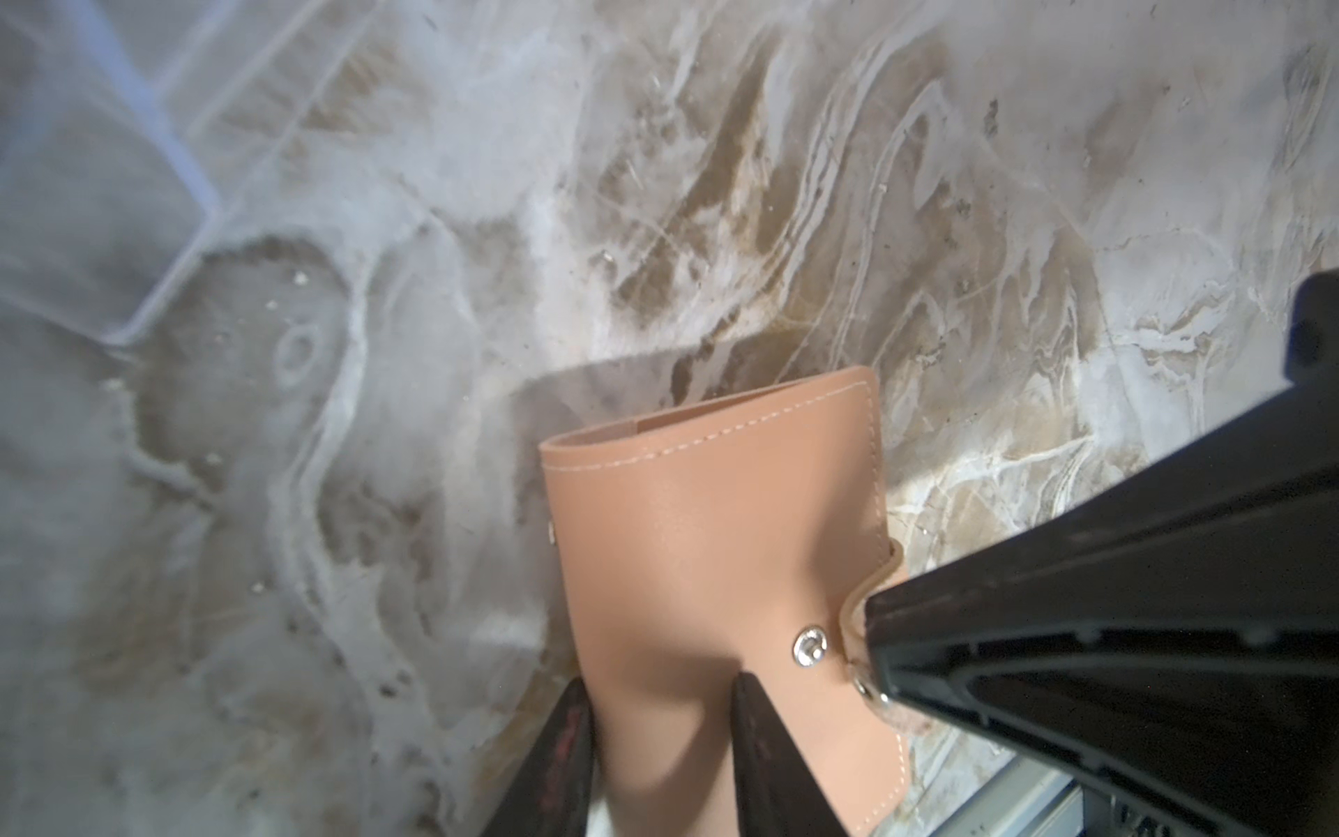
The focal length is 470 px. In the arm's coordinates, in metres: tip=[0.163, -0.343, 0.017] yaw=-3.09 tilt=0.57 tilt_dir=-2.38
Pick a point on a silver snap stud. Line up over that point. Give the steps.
Silver snap stud: pixel (811, 643)
Spot straight below the gripper: (657, 712)
Gap right in the image ≈ 0.033 m
Gap up in the image ≈ 0.009 m
Image right, in the arm's axes = (cos(yaw), sin(yaw)) = (cos(-3.09), sin(-3.09)) = (-0.999, -0.052)
Image up, in the arm's axes = (-sin(yaw), cos(yaw)) = (0.052, -0.999)
Move = gap right × image right + gap up × image up = 0.033 × (-0.999, -0.052) + 0.009 × (0.052, -0.999) = (-0.032, -0.011) m
Goal = tip + move = (0.163, -0.343) + (-0.032, -0.011) = (0.131, -0.354) m
Length of the move = √((-0.032)² + (-0.011)²) = 0.034 m
Lined up before the move (within 0.02 m)? 0.034 ≥ 0.02, so no
